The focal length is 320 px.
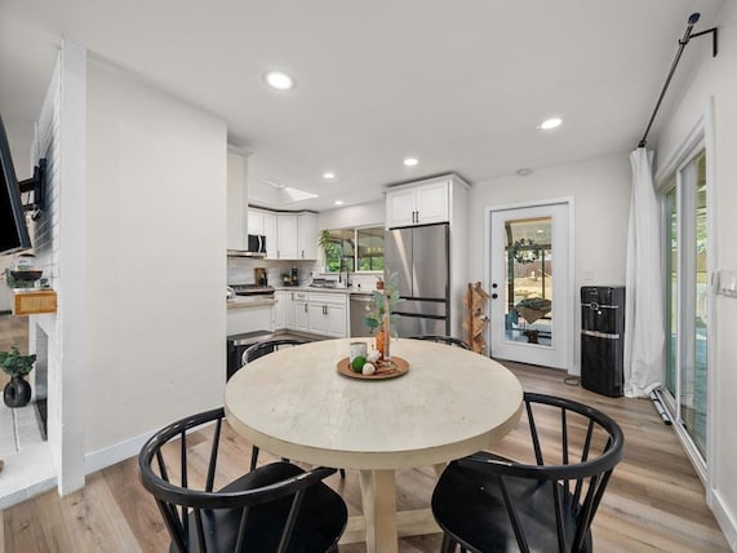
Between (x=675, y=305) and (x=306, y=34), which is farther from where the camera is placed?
(x=675, y=305)

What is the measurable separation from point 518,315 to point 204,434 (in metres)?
3.54

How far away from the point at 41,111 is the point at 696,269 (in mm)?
4789

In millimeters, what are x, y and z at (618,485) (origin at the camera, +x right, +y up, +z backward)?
(1380, -1148, -1775)

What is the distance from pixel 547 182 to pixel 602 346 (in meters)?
1.88

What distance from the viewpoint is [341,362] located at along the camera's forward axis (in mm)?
1519

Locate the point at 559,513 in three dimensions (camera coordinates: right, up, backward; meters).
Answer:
(0.44, -0.55, -0.75)

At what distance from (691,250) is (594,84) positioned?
4.47 feet

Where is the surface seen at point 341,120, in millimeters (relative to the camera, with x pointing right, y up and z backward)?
(-214, 1233, -2566)

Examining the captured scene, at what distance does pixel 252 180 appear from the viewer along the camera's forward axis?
422 cm

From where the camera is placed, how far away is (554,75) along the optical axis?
1.97 m

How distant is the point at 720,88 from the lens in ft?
5.07

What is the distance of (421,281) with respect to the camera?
13.4ft

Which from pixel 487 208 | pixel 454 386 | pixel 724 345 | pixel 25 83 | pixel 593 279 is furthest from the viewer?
pixel 487 208

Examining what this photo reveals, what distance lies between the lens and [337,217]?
5964 mm

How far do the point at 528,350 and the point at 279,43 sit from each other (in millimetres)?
3928

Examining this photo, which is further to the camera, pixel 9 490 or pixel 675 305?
pixel 675 305

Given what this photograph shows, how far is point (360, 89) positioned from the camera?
213 centimetres

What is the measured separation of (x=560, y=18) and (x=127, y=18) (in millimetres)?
2067

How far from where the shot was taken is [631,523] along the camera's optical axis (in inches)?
59.1

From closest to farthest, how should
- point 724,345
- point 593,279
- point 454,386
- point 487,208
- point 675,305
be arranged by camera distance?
point 454,386 < point 724,345 < point 675,305 < point 593,279 < point 487,208

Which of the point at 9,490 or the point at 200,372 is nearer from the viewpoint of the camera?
the point at 9,490

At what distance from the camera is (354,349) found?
143 cm
